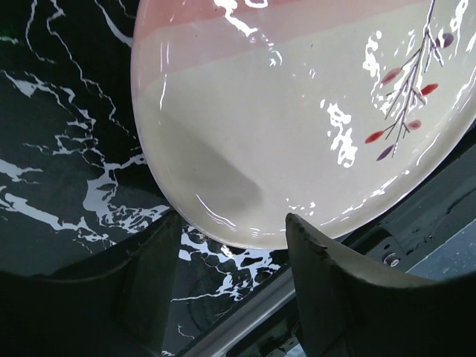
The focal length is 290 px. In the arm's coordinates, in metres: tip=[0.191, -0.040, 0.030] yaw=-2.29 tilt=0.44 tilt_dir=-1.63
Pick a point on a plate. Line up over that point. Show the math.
Plate: pixel (297, 111)
Where the gripper would land: (227, 203)
Error right in the image ≈ 0.037 m
Error up in the image ≈ 0.049 m
Image right, in the arm's axes = (cos(yaw), sin(yaw)) = (cos(-2.29), sin(-2.29)) = (-0.659, -0.752)
Image up, in the arm's axes = (-sin(yaw), cos(yaw)) = (0.752, -0.659)
Move = error right * image right + error up * image up = 0.037 * (-0.659, -0.752) + 0.049 * (0.752, -0.659) = (0.012, -0.060) m
Goal = tip + move = (0.191, -0.040) + (0.012, -0.060) = (0.203, -0.100) m
Length of the move = sqrt(0.012^2 + (-0.060)^2) = 0.061 m
Lined up before the move (within 0.02 m)? 0.061 >= 0.02, so no
